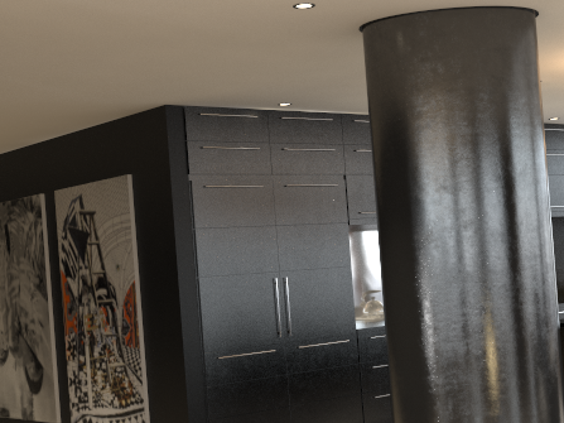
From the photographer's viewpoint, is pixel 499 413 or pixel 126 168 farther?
pixel 126 168

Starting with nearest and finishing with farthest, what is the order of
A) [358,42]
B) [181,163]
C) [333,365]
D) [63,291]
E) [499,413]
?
[499,413] → [358,42] → [181,163] → [333,365] → [63,291]

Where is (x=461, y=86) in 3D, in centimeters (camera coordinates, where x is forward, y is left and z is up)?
(540, -87, 61)

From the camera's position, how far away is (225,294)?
7960 mm

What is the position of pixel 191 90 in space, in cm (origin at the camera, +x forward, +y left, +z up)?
(733, 58, 78)

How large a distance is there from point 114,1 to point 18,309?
5.29 metres

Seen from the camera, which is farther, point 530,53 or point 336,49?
point 336,49

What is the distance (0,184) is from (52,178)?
98 centimetres

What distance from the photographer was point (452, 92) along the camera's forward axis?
17.7 ft

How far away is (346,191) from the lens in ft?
28.7

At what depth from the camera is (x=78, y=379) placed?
889cm

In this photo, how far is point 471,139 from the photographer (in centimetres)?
539

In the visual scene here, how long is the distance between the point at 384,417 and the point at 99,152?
3012mm

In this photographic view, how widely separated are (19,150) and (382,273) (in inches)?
194

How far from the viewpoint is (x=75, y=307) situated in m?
8.90

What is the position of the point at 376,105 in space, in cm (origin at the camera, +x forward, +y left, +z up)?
(562, -48, 53)

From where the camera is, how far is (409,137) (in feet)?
18.0

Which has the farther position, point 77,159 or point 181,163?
point 77,159

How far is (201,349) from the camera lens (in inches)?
308

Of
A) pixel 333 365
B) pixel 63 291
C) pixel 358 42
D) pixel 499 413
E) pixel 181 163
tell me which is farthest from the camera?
pixel 63 291

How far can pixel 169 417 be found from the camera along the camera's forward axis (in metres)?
7.90

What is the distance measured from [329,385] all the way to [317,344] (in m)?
0.34

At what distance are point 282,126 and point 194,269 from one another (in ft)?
4.33
